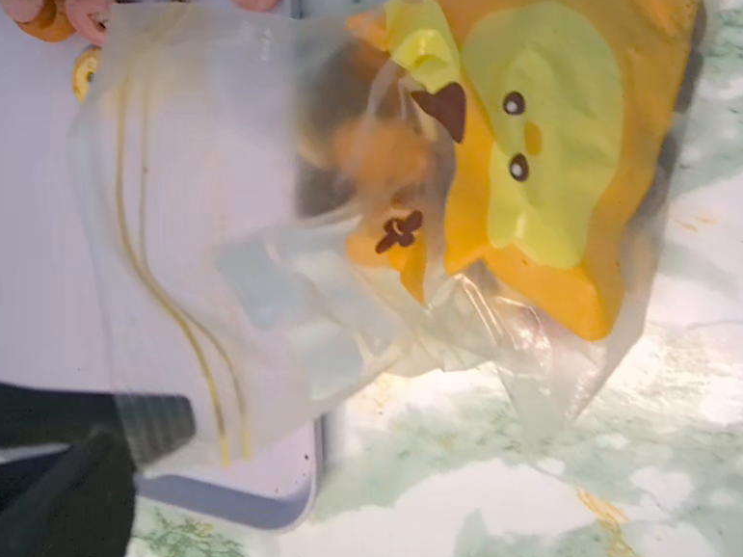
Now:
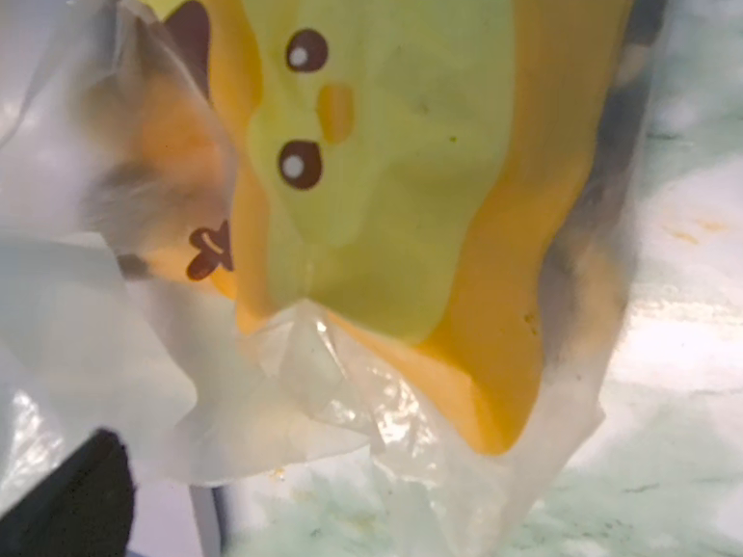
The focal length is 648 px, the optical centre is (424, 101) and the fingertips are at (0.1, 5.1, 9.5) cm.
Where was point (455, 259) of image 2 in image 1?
[588, 224]
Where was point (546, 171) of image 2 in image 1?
[631, 179]
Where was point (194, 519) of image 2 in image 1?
[311, 447]
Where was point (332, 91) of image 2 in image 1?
[530, 127]
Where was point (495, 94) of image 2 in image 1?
[613, 135]
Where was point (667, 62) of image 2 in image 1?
[688, 123]
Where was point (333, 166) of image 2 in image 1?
[533, 169]
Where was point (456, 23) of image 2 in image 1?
[593, 94]
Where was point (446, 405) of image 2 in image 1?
[572, 311]
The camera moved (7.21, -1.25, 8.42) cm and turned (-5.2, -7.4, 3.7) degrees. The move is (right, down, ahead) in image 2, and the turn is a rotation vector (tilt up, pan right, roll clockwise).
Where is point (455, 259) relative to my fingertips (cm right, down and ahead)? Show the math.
In image 1: (588, 224)
Lens distortion: small
With the camera's turn undone = (588, 224) rotated by (5.2, 7.4, -3.7) degrees = (684, 154)
Parallax in x = 684 - 455 = 229 px
Pixels from centre = 684 - 424 = 260 px
Depth = (focal length * move right - pixels from centre * move ahead) / parallax = (648 * 7.21 - 260 * 8.42) / 229 = (4672.08 - 2189.2) / 229 = 2482.88 / 229 = 10.8 cm
Right of the camera = (x - centre x) * depth / focal length = (455 - 424) * 10.8 / 648 = 0.5 cm
Down from the camera = (y - centre y) * depth / focal length = (259 - 101) * 10.8 / 648 = 2.6 cm
From the fingertips = (right, down, depth) - fingertips = (0.5, 2.6, 10.8) - (0.1, 5.1, 9.5) = (0.4, -2.5, 1.3) cm
Is that point where the fingertips would close? no
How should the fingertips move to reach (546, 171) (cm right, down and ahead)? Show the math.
In image 1: (631, 179)
Lens distortion: small
With the camera's turn undone = (631, 179) rotated by (5.2, 7.4, -3.7) degrees = (729, 105)
Parallax in x = 729 - 546 = 183 px
Pixels from centre = 729 - 424 = 305 px
Depth = (focal length * move right - pixels from centre * move ahead) / parallax = (648 * 7.21 - 305 * 8.42) / 183 = (4672.08 - 2568.1) / 183 = 2103.98 / 183 = 11.5 cm
Right of the camera = (x - centre x) * depth / focal length = (546 - 424) * 11.5 / 648 = 2.2 cm
Down from the camera = (y - centre y) * depth / focal length = (171 - 101) * 11.5 / 648 = 1.2 cm
From the fingertips = (right, down, depth) - fingertips = (2.2, 1.2, 11.5) - (0.1, 5.1, 9.5) = (2.1, -3.9, 2.0) cm
Is that point where the fingertips would close? no
